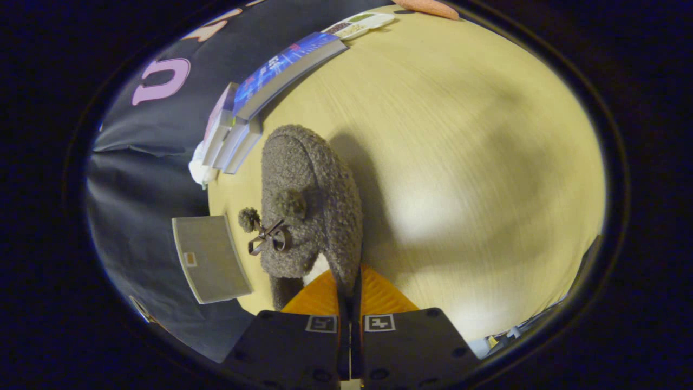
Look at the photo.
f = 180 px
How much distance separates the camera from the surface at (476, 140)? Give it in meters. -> It's 0.123 meters away.
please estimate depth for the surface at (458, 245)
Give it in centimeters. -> Its depth is about 13.5 centimeters.
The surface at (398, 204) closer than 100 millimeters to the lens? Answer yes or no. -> no
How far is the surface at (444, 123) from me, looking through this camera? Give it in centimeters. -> Somewhere near 13.9 centimeters.
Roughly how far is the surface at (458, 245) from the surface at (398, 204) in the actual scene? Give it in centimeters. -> Around 7.4 centimeters, point to point.
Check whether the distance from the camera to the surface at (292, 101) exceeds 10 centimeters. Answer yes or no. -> yes
